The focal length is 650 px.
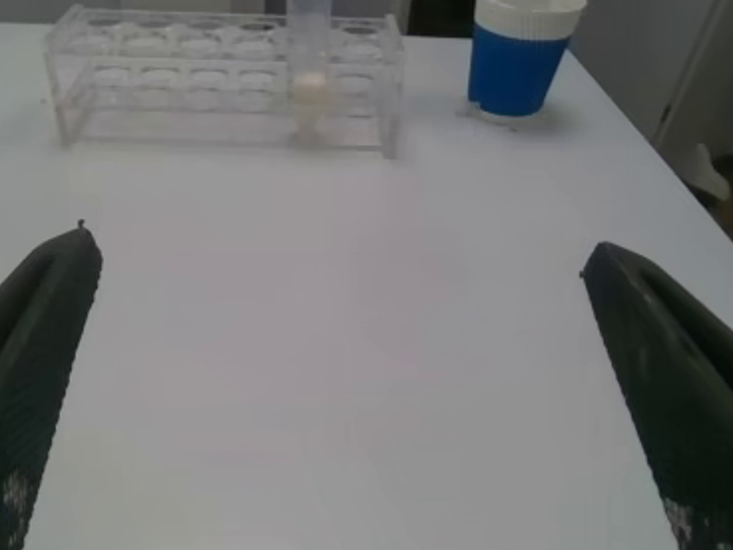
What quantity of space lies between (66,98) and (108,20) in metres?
0.07

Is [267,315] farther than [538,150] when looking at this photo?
No

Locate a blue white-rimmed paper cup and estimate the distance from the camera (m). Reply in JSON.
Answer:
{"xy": [526, 44], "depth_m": 0.478}

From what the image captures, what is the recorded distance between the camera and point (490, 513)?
255mm

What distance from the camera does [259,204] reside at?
403 mm

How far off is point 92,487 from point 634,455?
22.4 cm

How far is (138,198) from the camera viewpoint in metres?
0.39

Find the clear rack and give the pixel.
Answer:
(172, 86)

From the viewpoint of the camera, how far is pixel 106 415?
267 millimetres

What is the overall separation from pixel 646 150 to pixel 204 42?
330mm

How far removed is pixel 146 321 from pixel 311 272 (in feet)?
0.31

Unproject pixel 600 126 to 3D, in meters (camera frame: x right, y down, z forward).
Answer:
(0.179, -0.115, 0.527)

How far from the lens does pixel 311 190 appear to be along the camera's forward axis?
0.42 meters

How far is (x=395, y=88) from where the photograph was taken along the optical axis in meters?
0.45

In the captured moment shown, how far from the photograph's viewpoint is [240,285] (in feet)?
1.12

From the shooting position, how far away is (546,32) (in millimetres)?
473

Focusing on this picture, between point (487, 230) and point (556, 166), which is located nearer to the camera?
point (487, 230)

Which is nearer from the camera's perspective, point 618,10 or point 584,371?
point 584,371

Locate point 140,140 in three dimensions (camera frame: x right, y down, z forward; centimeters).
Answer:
(-16.2, -9.6, 44.8)
